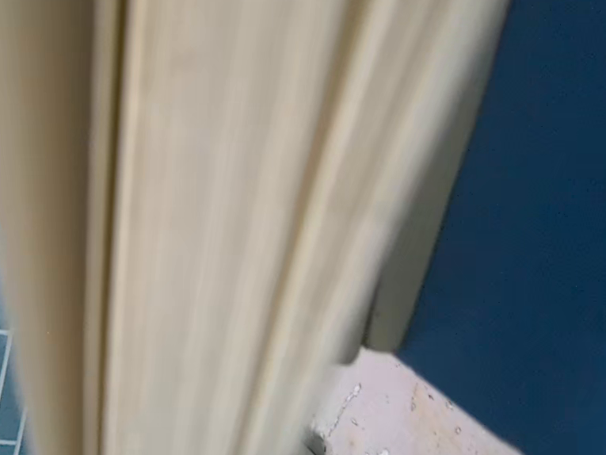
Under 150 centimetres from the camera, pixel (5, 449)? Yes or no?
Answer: Yes
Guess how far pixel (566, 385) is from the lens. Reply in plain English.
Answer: 10.0 centimetres or so.
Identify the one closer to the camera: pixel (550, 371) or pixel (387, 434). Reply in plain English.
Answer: That's pixel (550, 371).
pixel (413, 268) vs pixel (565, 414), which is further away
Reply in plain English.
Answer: That would be pixel (413, 268).
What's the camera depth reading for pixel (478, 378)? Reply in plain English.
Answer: Around 11.2 centimetres.
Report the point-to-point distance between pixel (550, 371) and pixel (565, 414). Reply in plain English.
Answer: approx 0.6 centimetres
